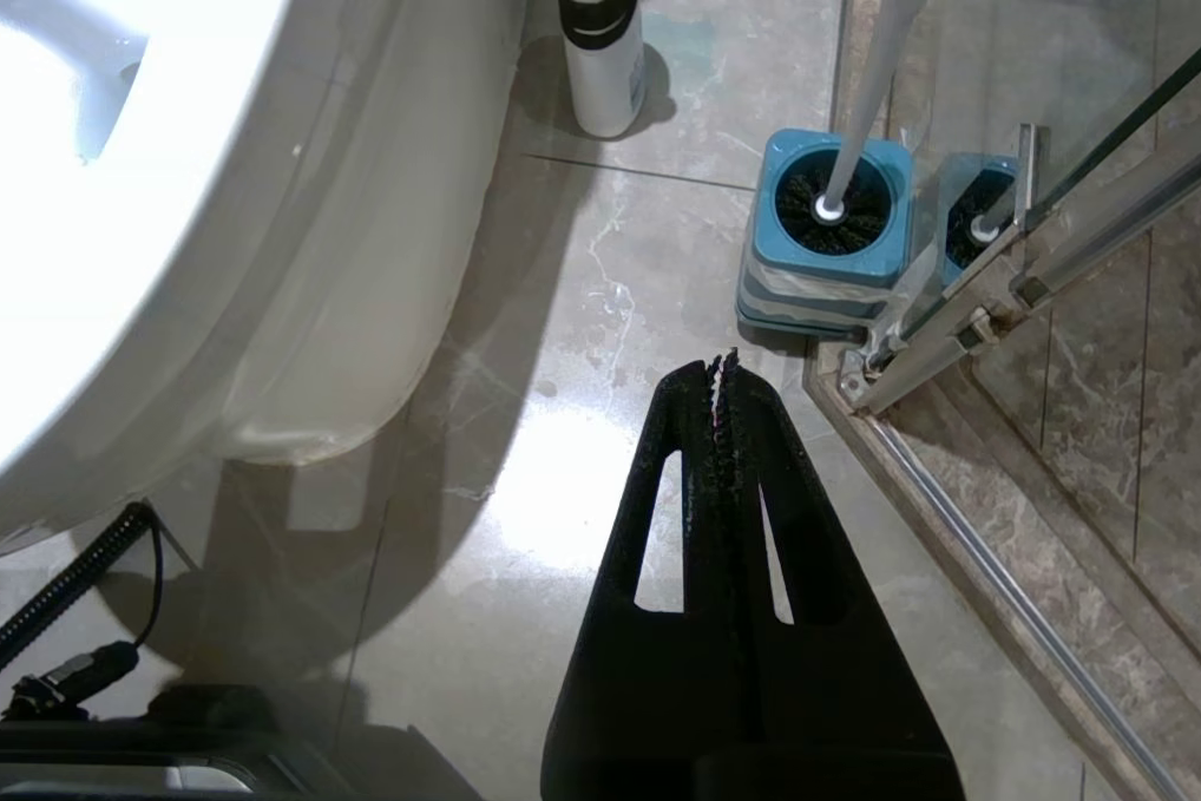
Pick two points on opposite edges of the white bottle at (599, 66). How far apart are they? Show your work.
True size ≈ 6.2 cm
Edges: (569, 70), (643, 62)
Apparent size = √((643 - 569)² + (70 - 62)²) = 74 px
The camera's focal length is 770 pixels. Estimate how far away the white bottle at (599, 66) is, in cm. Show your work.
Depth = focal length · true size / apparent size = 770 · 6.2 / 74 = 64.5 cm
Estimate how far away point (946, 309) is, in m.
0.44
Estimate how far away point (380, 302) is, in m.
0.55
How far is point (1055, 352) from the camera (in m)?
0.63
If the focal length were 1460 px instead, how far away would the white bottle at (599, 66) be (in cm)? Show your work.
Depth = focal length · true size / apparent size = 1460 · 6.2 / 74 = 122.3 cm
